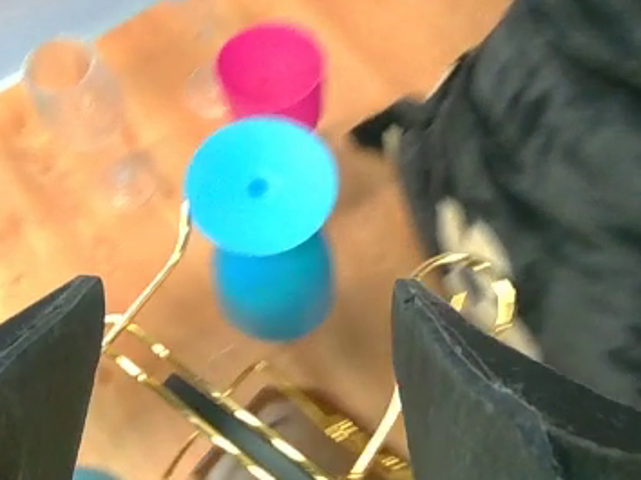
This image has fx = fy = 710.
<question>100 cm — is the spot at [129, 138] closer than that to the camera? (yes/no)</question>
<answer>yes</answer>
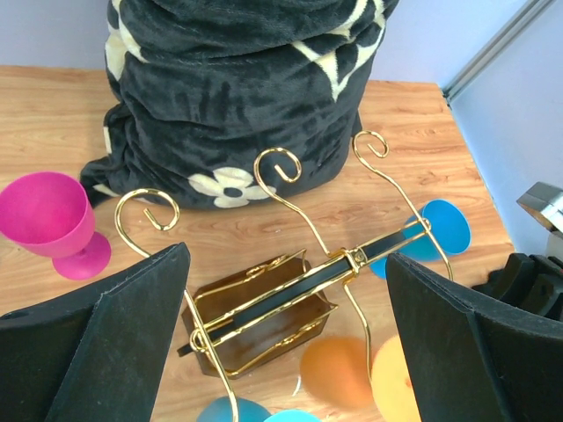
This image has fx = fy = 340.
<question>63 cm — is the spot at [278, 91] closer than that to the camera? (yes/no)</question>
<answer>yes</answer>
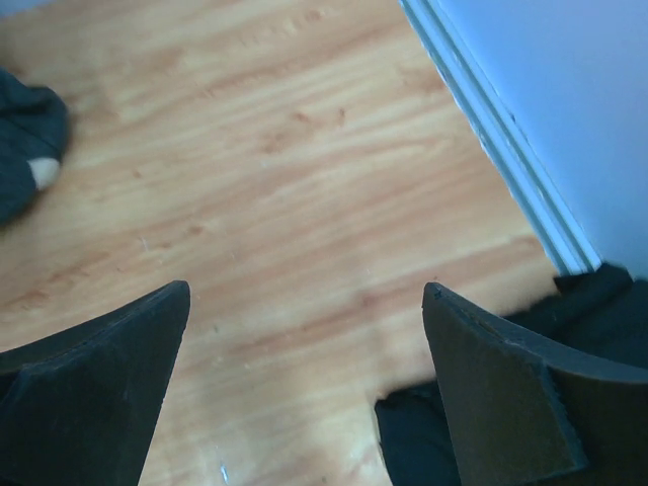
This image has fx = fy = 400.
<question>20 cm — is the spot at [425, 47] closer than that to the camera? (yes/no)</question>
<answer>no</answer>
